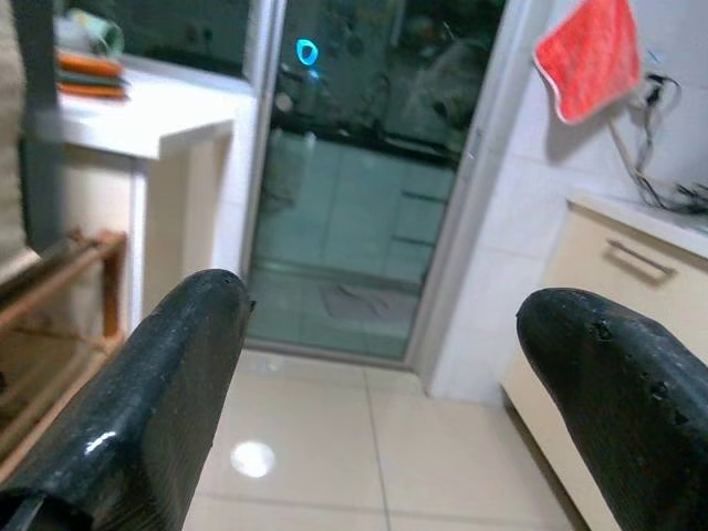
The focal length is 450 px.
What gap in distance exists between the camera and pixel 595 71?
0.910 m

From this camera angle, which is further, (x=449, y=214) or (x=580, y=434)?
(x=449, y=214)

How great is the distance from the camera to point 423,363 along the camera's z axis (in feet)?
4.433

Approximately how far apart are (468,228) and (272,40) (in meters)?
0.658

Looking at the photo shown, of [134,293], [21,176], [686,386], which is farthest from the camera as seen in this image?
[134,293]

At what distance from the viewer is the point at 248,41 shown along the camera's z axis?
105.4 cm

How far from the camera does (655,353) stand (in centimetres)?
6.7

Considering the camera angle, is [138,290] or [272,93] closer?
[138,290]

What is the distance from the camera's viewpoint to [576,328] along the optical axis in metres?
0.081

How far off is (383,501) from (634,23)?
1.121 m

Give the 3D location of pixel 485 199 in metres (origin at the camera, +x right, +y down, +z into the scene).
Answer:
(0.328, -0.152, 1.100)

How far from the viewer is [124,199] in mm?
661

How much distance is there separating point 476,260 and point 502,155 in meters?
0.268

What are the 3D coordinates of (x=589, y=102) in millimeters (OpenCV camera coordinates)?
(495, -333, 927)

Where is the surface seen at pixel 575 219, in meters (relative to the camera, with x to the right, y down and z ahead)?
(0.526, -0.098, 1.044)

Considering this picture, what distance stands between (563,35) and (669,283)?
54.4 cm

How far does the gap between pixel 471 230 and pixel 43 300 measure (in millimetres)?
928

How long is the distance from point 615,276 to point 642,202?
219 mm

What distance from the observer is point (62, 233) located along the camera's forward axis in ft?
1.660

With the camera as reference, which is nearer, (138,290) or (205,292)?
(205,292)

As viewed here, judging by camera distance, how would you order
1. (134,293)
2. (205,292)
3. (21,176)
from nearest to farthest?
(205,292) → (21,176) → (134,293)

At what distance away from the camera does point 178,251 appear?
83.3cm

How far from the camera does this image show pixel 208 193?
3.126ft
